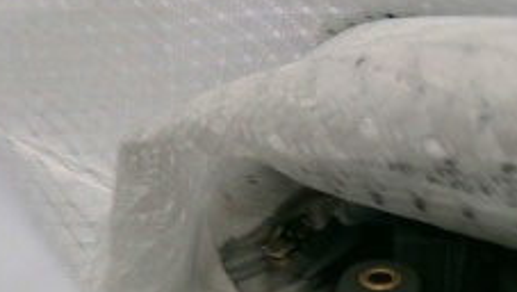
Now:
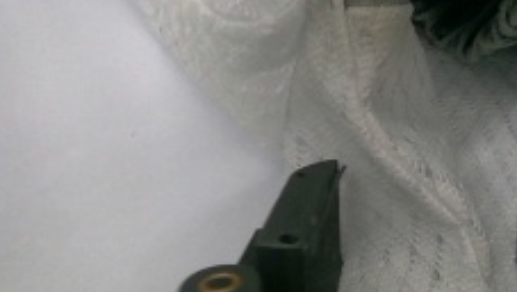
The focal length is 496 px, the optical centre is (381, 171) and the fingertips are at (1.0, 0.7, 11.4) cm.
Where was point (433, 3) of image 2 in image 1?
[328, 279]
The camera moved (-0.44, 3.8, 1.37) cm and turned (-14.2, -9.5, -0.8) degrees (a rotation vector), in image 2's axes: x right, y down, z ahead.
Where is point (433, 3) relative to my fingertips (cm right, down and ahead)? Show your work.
Same point in image 1: (328, 279)
Lens distortion: small
Corrected for the turn = (328, 279) rotated by (14.2, 9.5, 0.8) degrees = (411, 154)
Parallax in y = 154 - 3 = 151 px
Pixels from centre = 154 - 171 = -17 px
Depth = (focal length * move down - pixels from centre * move ahead) / parallax = (496 * 3.8 - (-17) * 1.37) / 151 = (1884.8 - (-23.29)) / 151 = 1908.09 / 151 = 12.6 cm
Right of the camera = (x - centre x) * depth / focal length = (433 - 381) * 12.6 / 496 = 1.3 cm
Down from the camera = (y - centre y) * depth / focal length = (3 - 171) * 12.6 / 496 = -4.3 cm
From the fingertips = (right, down, depth) - fingertips = (1.3, -4.3, 12.6) - (1.0, 0.7, 11.4) = (0.3, -5.0, 1.2) cm
Between the fingers? no
